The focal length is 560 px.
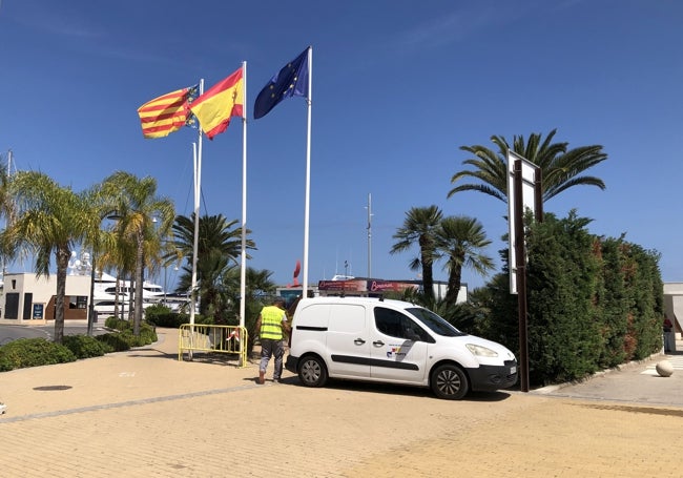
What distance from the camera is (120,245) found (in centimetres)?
2481

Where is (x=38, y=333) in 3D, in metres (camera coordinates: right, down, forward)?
(-17.06, 5.32, 31.48)

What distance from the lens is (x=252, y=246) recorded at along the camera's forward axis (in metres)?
36.5

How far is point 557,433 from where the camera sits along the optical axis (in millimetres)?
7527

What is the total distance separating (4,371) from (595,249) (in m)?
15.4

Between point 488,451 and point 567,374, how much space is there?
21.7ft

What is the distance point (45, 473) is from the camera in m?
5.59

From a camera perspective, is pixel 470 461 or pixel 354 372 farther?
pixel 354 372

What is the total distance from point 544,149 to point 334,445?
63.9 ft

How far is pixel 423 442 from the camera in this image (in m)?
6.97

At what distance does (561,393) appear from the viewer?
1148cm

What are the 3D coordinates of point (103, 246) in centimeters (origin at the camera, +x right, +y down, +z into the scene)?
(-738, 23, 1734)

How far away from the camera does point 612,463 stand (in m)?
5.95

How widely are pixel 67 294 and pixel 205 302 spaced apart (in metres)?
34.8

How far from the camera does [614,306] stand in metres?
15.6

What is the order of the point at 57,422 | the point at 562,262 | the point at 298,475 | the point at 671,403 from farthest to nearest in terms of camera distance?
1. the point at 562,262
2. the point at 671,403
3. the point at 57,422
4. the point at 298,475

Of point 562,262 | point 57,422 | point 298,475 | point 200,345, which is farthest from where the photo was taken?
point 200,345

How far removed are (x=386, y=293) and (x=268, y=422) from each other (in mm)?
9773

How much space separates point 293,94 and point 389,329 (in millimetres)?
7722

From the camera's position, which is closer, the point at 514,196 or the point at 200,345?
the point at 514,196

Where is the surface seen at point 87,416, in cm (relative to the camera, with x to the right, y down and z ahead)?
(-385, 270, 849)

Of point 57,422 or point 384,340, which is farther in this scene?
point 384,340

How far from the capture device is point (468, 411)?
9.24m
